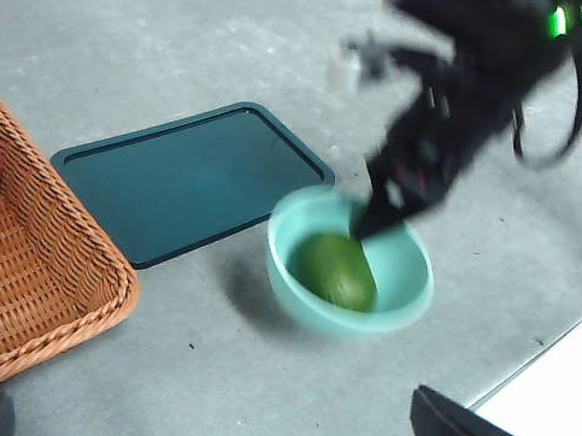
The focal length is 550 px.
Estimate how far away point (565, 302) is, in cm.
53.0
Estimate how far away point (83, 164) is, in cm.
53.6
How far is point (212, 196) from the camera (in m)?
0.539
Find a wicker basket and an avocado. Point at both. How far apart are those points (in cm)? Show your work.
Wicker basket: at (24, 296), depth ~ 42.3 cm
Avocado: at (336, 269), depth ~ 41.0 cm
Difference in the image plane ~ 23.9 cm
Depth difference = 42.3 - 41.0 = 1.3 cm
Distance = sqrt(difference in the image plane**2 + depth difference**2) = sqrt(23.9**2 + 1.3**2) = 23.9 cm
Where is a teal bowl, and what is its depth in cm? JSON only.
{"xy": [286, 242], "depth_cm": 42.8}
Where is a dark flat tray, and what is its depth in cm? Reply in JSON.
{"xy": [193, 175], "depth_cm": 55.4}
